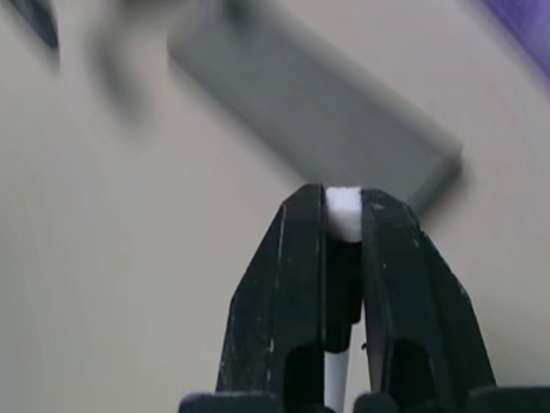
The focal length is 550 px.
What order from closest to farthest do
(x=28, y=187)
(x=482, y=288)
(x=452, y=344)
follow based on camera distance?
(x=452, y=344) → (x=482, y=288) → (x=28, y=187)

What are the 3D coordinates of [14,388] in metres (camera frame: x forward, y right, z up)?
(0.257, -0.118, -0.082)

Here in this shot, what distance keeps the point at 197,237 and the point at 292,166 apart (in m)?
0.06

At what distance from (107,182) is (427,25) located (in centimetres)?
19.4

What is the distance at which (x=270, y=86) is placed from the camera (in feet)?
0.88

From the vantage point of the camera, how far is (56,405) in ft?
0.83

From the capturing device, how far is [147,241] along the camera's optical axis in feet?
0.90

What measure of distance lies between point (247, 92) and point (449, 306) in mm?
202

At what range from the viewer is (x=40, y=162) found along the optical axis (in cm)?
29.6

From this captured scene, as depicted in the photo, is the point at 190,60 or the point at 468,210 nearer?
the point at 468,210

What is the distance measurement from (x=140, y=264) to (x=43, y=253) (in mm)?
52

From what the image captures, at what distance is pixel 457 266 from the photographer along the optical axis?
251mm

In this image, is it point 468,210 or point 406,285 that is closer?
point 406,285

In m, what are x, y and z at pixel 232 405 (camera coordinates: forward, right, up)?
(0.066, -0.005, -0.023)

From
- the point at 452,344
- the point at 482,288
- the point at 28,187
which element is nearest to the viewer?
the point at 452,344

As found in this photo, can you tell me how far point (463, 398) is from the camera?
7.3 cm

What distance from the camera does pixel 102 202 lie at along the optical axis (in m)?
0.28

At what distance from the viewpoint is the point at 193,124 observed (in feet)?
0.96

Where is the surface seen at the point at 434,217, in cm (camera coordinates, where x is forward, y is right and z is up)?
(26.0, 7.6, -0.5)

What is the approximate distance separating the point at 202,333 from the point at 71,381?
6.3cm

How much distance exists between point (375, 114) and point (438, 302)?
0.18m

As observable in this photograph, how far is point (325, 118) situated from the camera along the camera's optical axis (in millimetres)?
257
